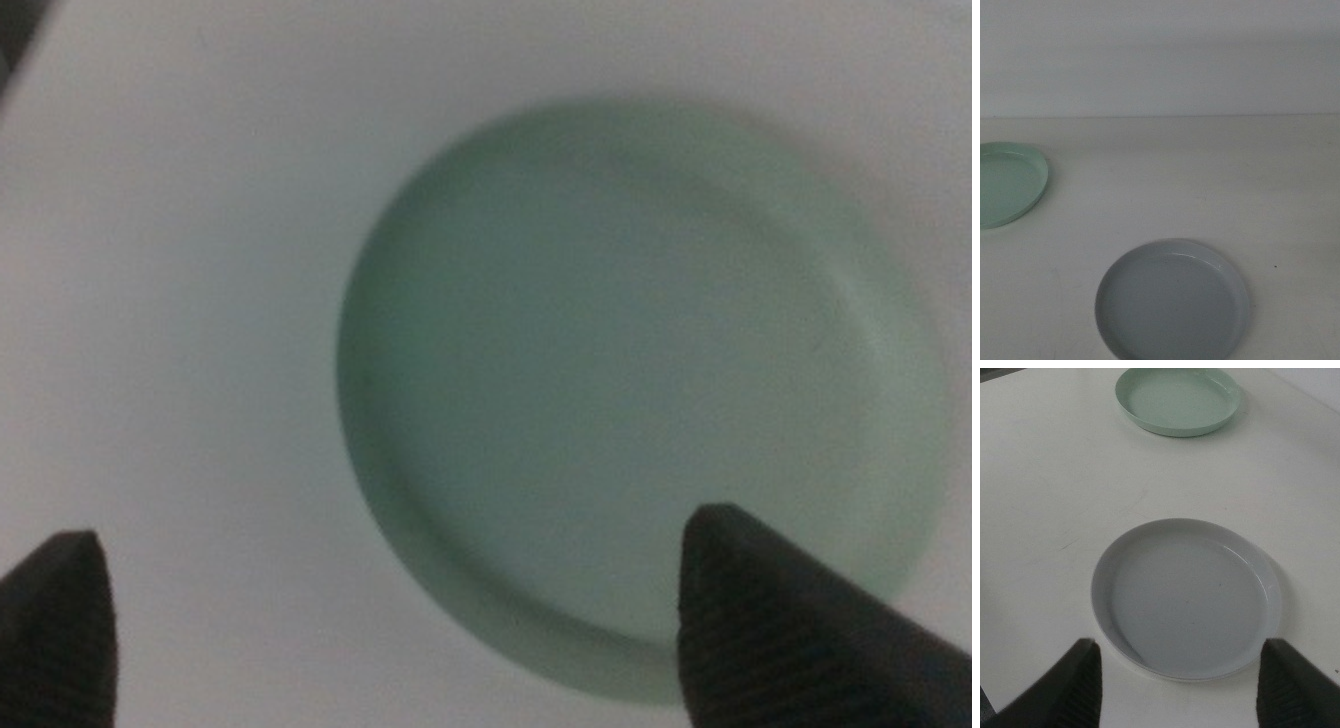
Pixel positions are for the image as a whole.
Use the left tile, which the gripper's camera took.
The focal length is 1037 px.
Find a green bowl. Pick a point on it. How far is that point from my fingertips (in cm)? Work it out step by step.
Where the fingertips would meet: pixel (407, 597), depth ~ 11.9 cm
Green bowl: pixel (645, 383), depth ~ 33.2 cm
Forward = object depth - fingertip depth = 33.2 - 11.9 = 21.3 cm
Right of the fingertips ~ 8.3 cm
Down from the fingertips ~ -1.3 cm
Straight-line distance = sqrt(forward**2 + right**2 + down**2) = sqrt(21.3**2 + 8.3**2 + (-1.3)**2) = 22.9 cm
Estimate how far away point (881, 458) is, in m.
0.33
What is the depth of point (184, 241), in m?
0.33
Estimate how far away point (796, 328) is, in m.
0.34
